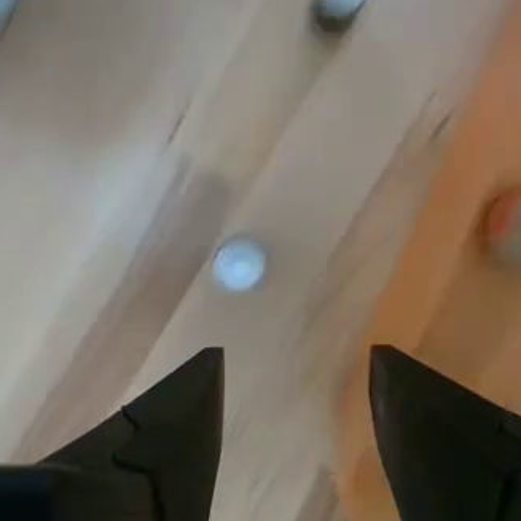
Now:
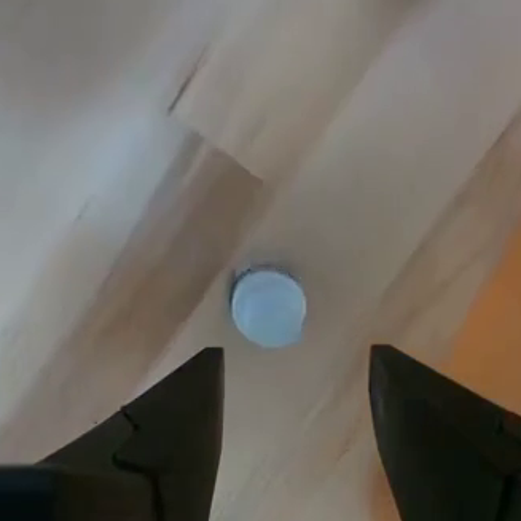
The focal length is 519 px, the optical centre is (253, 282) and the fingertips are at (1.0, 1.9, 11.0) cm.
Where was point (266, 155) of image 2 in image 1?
[236, 167]
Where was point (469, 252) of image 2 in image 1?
[384, 229]
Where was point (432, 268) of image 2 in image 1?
[354, 246]
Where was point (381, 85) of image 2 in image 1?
[312, 113]
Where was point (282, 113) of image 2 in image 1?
[245, 137]
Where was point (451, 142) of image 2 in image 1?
[365, 150]
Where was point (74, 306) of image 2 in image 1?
[107, 288]
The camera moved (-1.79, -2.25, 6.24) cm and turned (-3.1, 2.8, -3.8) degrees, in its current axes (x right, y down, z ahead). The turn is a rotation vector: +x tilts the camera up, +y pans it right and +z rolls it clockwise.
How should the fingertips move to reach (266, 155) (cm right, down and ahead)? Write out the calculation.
Same point in image 1: (236, 167)
Lens distortion: small
Corrected for the turn = (236, 167) rotated by (3.1, -2.8, 3.8) degrees = (219, 135)
Disparity in x = 219 - 266 = -47 px
Pixels from centre = 219 - 253 = -34 px
Depth = (focal length * move right - pixels from centre * move ahead) / disparity = (519 * (-1.79) - (-34) * 6.24) / (-47) = (-929.01 - (-212.16)) / (-47) = -716.85 / (-47) = 15.3 cm
Right of the camera = (x - centre x) * depth / focal length = (266 - 253) * 15.3 / 519 = 0.4 cm
Down from the camera = (y - centre y) * depth / focal length = (155 - 282) * 15.3 / 519 = -3.7 cm
From the fingertips = (right, down, depth) - fingertips = (0.4, -3.7, 15.3) - (1.0, 1.9, 11.0) = (-0.6, -5.6, 4.3) cm
Between the fingers? no
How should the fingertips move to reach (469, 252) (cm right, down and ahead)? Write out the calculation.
Same point in image 1: (384, 229)
Lens distortion: small
Corrected for the turn = (384, 229) rotated by (3.1, -2.8, 3.8) degrees = (362, 209)
Disparity in x = 362 - 469 = -107 px
Pixels from centre = 362 - 253 = 109 px
Depth = (focal length * move right - pixels from centre * move ahead) / disparity = (519 * (-1.79) - 109 * 6.24) / (-107) = (-929.01 - 680.16) / (-107) = -1609.17 / (-107) = 15.0 cm
Right of the camera = (x - centre x) * depth / focal length = (469 - 253) * 15.0 / 519 = 6.2 cm
Down from the camera = (y - centre y) * depth / focal length = (252 - 282) * 15.0 / 519 = -0.9 cm
From the fingertips = (right, down, depth) - fingertips = (6.2, -0.9, 15.0) - (1.0, 1.9, 11.0) = (5.2, -2.8, 4.0) cm
Between the fingers? no
